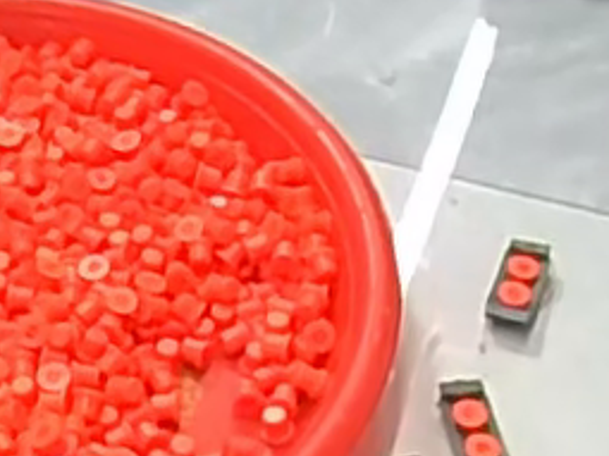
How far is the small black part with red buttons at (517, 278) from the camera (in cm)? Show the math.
Edges: (533, 241), (507, 326)
Actual span ≈ 2.7 cm
Span in the image = √((533 - 507)² + (326 - 241)²) = 89 px
Focal length ≈ 1390 px
Depth = focal length · actual span / span in the image = 1390 · 2.7 / 89 = 42.2 cm
